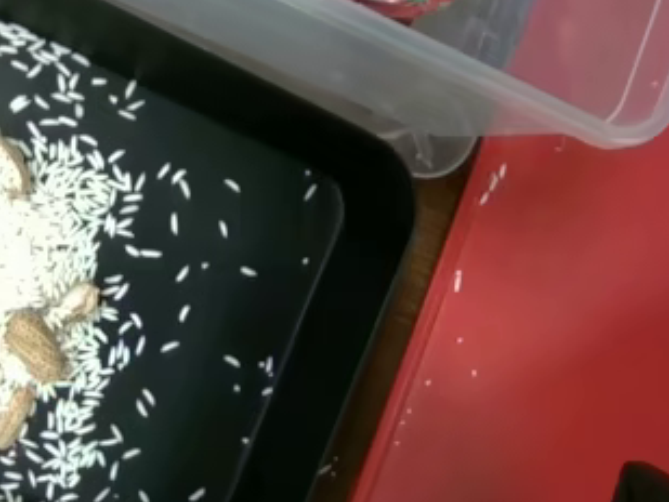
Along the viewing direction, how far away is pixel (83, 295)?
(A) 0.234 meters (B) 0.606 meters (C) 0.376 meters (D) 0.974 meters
A
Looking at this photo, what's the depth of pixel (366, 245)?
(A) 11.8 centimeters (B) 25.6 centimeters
B
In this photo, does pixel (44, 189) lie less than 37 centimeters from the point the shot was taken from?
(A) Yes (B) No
A
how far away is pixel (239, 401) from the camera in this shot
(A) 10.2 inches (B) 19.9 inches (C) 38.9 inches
A
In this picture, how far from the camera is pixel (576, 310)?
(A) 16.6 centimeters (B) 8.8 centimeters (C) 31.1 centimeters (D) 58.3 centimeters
C
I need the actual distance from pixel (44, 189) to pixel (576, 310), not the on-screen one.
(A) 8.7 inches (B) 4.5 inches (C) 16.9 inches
A
